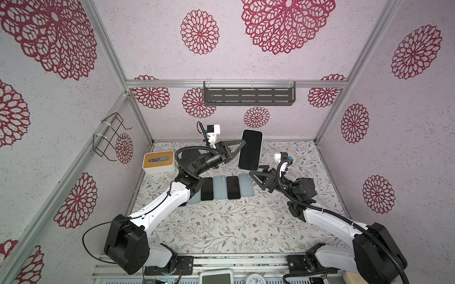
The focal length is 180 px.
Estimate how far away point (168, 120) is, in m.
1.140
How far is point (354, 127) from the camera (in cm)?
94.0
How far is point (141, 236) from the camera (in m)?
0.404
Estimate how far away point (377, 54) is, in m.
0.793
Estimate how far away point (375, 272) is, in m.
0.414
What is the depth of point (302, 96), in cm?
102.7
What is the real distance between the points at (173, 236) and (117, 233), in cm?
45.6
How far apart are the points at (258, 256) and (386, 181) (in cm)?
64.4
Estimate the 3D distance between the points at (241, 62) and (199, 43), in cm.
21.7
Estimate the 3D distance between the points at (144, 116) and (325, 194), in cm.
116.9
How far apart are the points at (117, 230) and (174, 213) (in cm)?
50.2
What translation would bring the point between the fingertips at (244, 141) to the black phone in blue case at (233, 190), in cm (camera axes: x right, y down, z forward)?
-2.4, 24.2, 34.7
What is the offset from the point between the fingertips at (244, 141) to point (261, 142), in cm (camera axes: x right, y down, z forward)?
5.9, 0.4, -0.4
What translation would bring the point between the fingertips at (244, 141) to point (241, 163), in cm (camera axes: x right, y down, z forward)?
-1.2, 7.9, -1.0
